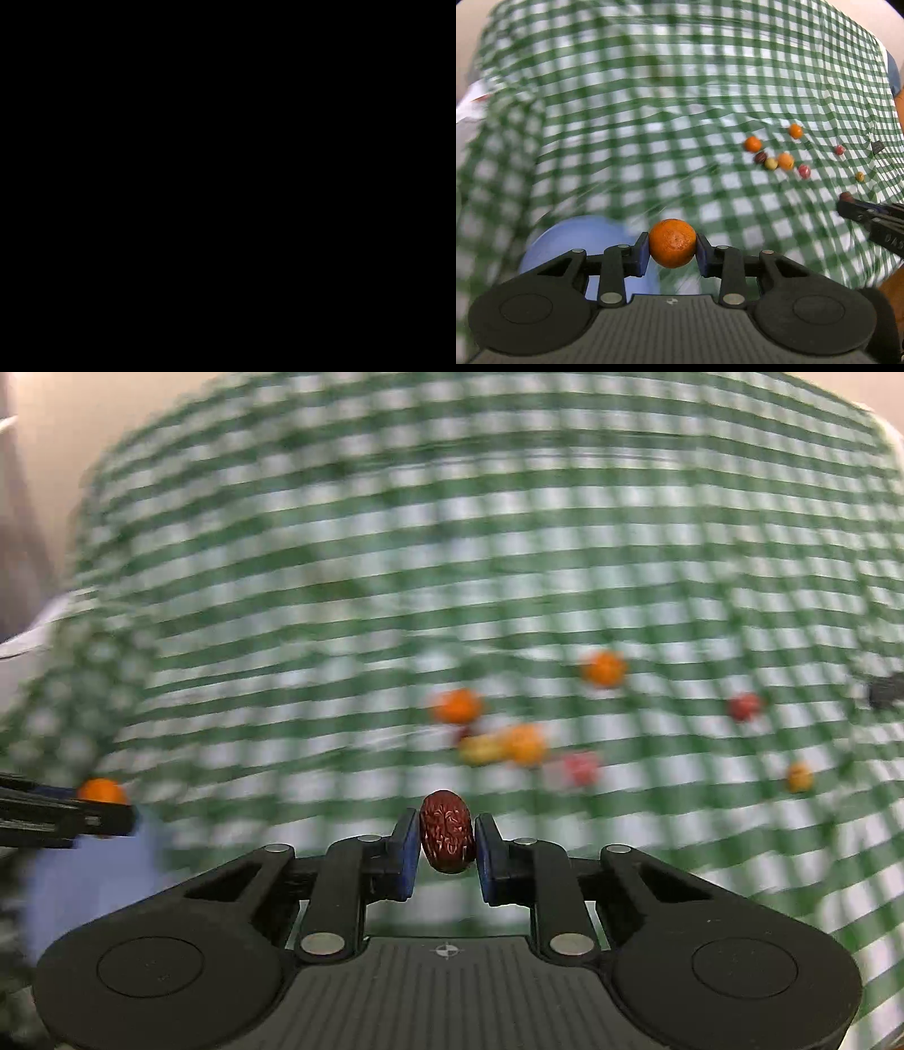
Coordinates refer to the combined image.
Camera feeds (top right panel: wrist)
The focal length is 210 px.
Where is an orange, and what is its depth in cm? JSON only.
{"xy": [672, 243], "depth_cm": 13.2}
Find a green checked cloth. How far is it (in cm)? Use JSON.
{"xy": [651, 111], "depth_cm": 47.6}
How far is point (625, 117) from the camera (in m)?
0.47
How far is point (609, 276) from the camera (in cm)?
7.3
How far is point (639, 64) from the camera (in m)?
0.44
